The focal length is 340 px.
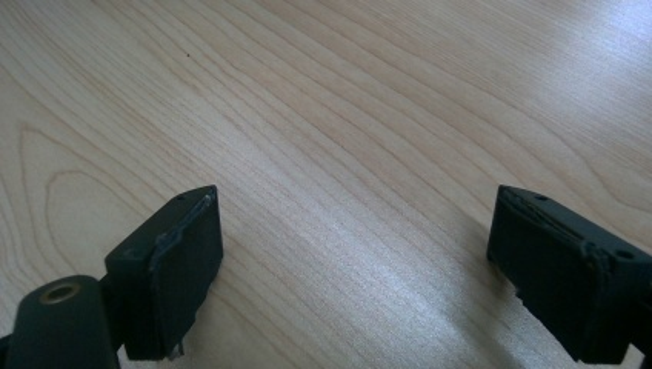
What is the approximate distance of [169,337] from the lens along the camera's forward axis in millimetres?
62

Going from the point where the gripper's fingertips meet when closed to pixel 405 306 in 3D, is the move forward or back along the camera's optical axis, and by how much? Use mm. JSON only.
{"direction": "back", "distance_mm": 17}

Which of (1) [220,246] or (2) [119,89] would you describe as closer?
(1) [220,246]

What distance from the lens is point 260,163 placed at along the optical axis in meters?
0.118

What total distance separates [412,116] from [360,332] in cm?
8.0

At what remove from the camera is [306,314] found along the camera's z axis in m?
0.094

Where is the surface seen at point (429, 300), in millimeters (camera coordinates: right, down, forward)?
(30, 34, 96)

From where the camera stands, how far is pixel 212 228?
0.082 meters

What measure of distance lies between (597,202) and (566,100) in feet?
0.145

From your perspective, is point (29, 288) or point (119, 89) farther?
point (119, 89)

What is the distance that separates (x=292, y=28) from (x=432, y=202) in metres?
0.101

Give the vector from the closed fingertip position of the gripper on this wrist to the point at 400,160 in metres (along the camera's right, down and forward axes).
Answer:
(0.018, -0.015, 0.006)

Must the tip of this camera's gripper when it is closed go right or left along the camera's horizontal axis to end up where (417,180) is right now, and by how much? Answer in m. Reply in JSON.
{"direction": "right", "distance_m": 0.023}

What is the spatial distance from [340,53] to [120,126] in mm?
93

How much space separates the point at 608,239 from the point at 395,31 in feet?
0.397

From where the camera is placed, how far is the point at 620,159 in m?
0.118

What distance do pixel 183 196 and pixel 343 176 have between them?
0.177ft

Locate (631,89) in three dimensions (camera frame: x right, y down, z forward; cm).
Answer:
(12.2, -3.8, 13.3)

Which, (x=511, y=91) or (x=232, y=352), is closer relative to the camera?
(x=232, y=352)

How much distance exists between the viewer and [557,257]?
0.066 meters

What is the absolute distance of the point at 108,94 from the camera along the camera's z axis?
13.4 cm

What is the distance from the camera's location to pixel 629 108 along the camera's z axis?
12.8 cm

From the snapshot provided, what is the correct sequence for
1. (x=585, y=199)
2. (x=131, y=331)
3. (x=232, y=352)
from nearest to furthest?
(x=131, y=331) → (x=232, y=352) → (x=585, y=199)

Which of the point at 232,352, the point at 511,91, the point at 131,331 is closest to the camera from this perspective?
the point at 131,331

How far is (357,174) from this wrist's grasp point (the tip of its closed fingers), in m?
0.011

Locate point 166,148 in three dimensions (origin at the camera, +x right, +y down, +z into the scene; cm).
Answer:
(-5.8, -1.3, 12.1)

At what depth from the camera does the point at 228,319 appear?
0.094m
